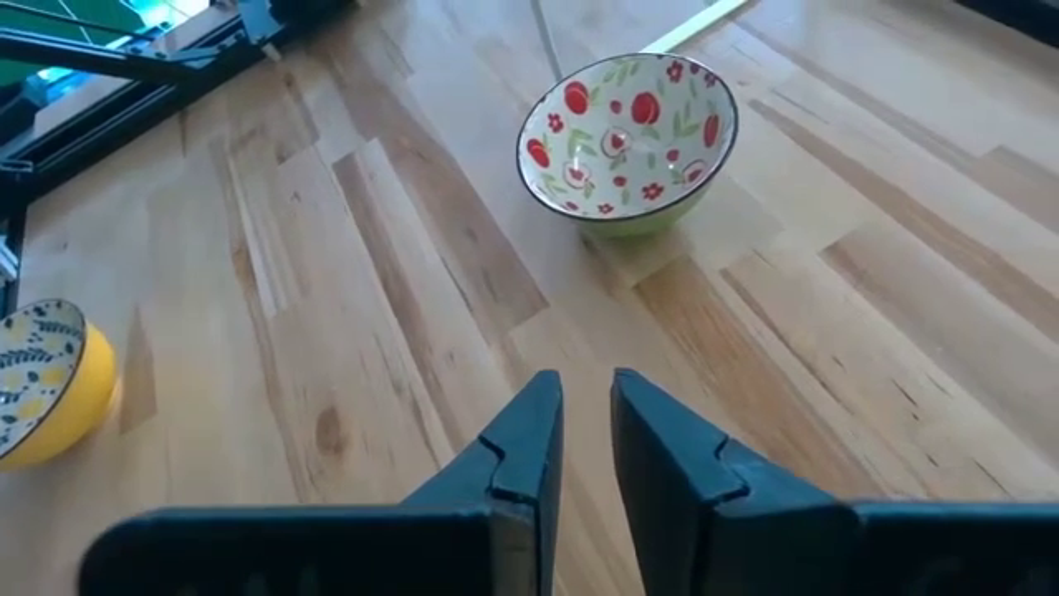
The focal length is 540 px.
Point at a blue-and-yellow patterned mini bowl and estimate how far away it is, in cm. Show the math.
Location: (57, 353)
Endpoints: (57, 300), (57, 454)
Span in the image = 454 - 300 = 154 px
True span ~ 10.8 cm
Depth = focal length * true span / span in the image = 540 * 10.8 / 154 = 37.9 cm
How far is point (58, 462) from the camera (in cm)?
37.3
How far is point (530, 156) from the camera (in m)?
0.32
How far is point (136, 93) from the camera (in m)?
0.57
